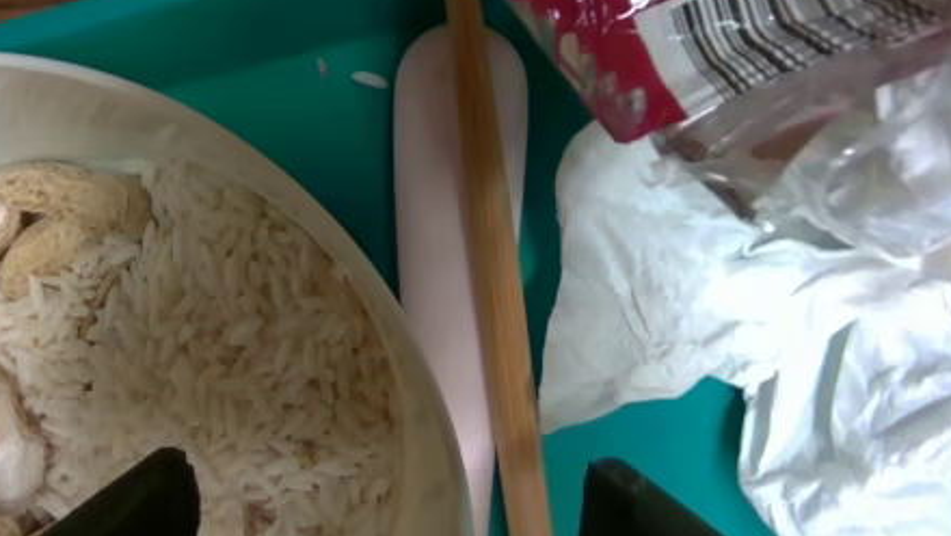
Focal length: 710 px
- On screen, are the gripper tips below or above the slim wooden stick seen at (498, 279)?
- below
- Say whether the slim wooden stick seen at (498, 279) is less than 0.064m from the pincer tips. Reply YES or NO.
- YES
